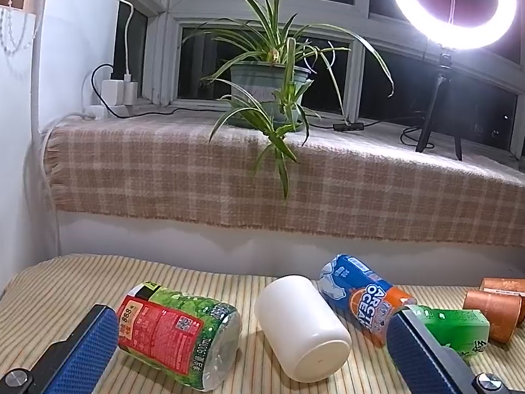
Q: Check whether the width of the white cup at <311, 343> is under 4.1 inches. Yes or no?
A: Yes
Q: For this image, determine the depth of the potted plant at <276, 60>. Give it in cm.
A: Maybe 51 centimetres.
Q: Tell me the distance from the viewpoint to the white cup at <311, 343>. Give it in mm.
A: Close to 267 millimetres.
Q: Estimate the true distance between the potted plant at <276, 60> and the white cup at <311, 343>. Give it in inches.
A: About 18 inches apart.
